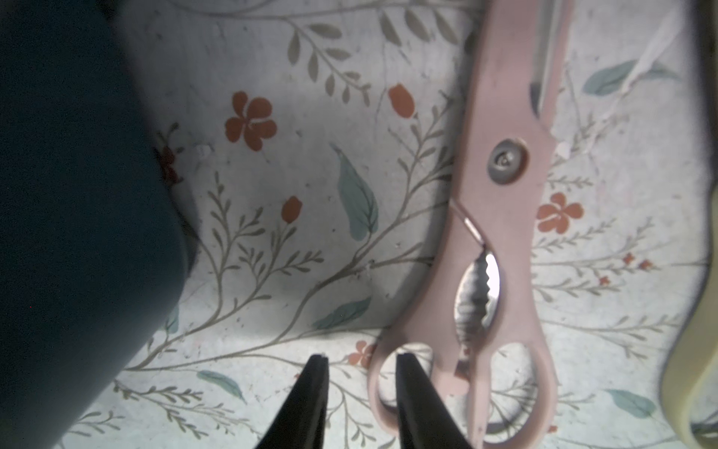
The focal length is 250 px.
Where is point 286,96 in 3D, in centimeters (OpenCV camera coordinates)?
(-2.2, -3.6, 7.7)

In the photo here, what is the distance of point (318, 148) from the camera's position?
8.1cm

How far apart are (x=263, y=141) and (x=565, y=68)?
0.091 meters

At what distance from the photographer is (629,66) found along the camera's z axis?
69 mm

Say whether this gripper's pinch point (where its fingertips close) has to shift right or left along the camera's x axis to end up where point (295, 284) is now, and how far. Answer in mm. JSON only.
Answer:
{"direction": "left", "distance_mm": 25}

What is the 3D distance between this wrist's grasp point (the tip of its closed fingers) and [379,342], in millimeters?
14

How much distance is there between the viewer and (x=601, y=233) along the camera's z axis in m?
0.085

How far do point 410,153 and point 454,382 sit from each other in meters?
0.091

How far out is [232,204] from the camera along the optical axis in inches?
3.51

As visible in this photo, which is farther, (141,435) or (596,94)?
(141,435)

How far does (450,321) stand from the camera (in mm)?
96

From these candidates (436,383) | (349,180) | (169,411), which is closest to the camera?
(349,180)

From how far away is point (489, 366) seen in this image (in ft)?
0.331

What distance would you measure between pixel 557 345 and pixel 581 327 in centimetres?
1.1

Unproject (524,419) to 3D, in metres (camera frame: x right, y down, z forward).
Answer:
(0.076, 0.085, 0.115)

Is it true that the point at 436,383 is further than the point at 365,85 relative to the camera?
Yes

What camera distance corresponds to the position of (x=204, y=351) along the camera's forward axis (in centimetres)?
11.4

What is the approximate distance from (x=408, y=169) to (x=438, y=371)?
0.079 m

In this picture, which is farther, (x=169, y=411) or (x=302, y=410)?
(x=169, y=411)

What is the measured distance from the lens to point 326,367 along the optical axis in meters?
0.097

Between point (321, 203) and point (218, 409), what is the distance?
0.117 meters

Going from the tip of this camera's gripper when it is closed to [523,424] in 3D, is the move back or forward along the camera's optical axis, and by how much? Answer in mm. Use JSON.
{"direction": "forward", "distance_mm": 20}

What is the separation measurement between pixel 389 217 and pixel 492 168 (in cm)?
3.5

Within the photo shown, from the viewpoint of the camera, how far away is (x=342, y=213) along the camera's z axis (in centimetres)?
8.8

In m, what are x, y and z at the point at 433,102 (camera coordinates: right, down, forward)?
(0.022, -0.033, 0.074)

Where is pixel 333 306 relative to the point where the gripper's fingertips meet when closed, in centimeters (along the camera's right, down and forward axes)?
(-1.0, -1.9, 0.6)

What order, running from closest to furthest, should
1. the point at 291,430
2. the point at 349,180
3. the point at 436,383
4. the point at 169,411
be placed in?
1. the point at 291,430
2. the point at 349,180
3. the point at 436,383
4. the point at 169,411
